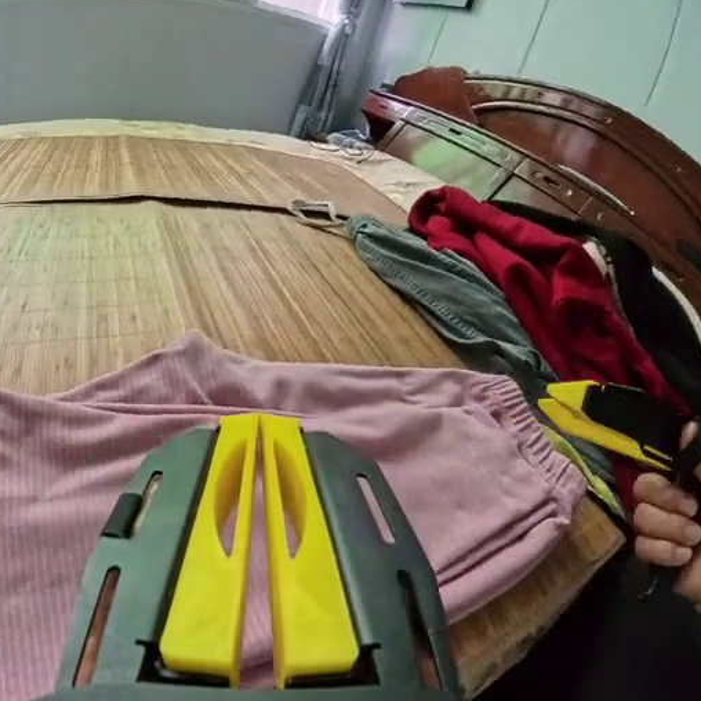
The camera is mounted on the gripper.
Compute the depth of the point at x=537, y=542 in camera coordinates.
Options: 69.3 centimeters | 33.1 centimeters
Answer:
33.1 centimeters
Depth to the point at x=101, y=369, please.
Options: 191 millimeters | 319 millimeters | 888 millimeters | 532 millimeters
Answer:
319 millimeters
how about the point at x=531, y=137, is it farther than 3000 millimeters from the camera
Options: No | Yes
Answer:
No
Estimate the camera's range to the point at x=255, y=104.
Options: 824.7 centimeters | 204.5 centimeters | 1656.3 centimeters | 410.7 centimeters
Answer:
204.5 centimeters
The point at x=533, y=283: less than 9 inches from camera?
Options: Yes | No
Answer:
No
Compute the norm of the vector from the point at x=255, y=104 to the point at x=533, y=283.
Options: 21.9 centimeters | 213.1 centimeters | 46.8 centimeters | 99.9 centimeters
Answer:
213.1 centimeters
